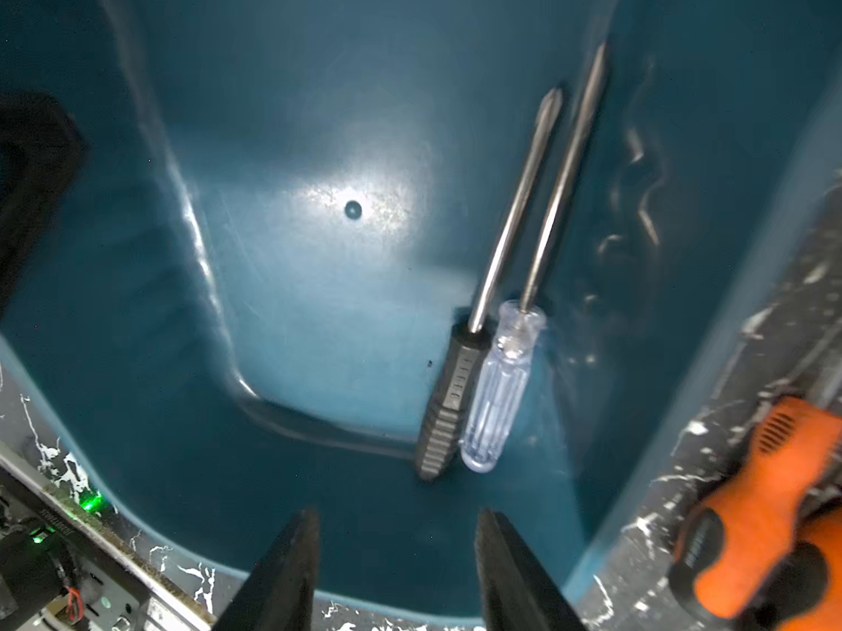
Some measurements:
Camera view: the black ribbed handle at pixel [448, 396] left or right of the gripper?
Right
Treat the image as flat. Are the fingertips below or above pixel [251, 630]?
Above
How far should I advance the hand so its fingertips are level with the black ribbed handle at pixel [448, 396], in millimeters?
57 millimeters
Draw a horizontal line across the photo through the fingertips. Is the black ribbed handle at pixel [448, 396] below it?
No
